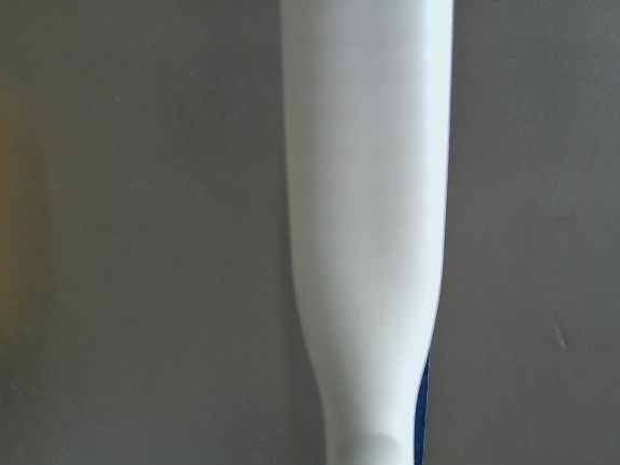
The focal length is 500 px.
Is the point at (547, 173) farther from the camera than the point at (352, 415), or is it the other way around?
point at (547, 173)
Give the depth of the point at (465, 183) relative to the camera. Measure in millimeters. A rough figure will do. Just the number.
269
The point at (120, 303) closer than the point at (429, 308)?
No.
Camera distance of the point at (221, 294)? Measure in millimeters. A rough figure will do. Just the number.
303
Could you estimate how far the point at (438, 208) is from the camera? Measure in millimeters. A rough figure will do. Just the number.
113
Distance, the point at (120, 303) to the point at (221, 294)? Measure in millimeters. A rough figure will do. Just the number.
66
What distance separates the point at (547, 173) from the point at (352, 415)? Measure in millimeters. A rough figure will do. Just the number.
204
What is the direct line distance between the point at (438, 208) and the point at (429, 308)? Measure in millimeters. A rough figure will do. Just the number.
23
